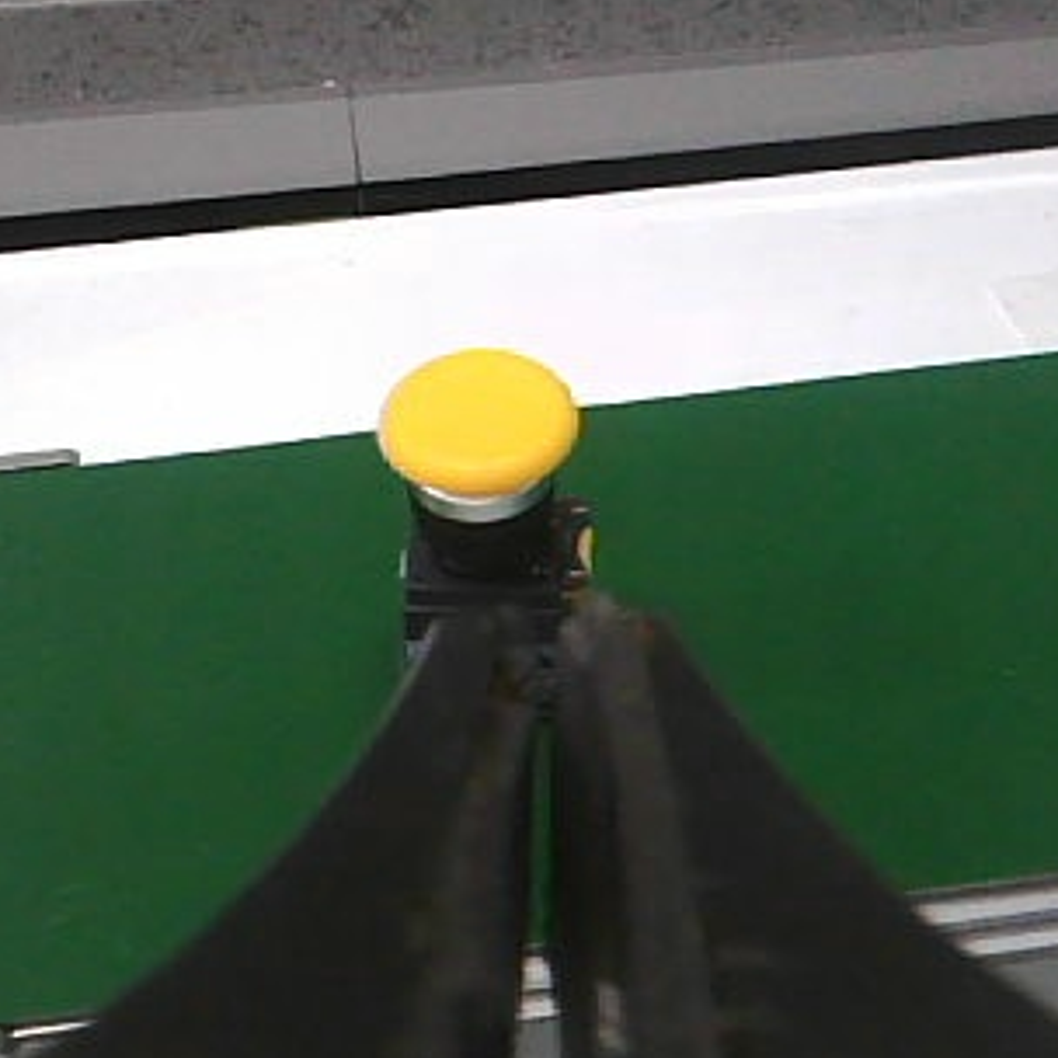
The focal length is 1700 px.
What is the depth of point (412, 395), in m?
0.33
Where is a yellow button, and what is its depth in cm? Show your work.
Location: (478, 426)
Opposite edges: (381, 422), (575, 422)
Span in pixels = 575 − 381 = 194 px
Actual span ≈ 3.8 cm
Distance = focal length × actual span ÷ span in pixels = 1700 × 3.8 ÷ 194 = 33.3 cm
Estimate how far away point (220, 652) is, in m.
0.38
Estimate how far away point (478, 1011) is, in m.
0.07
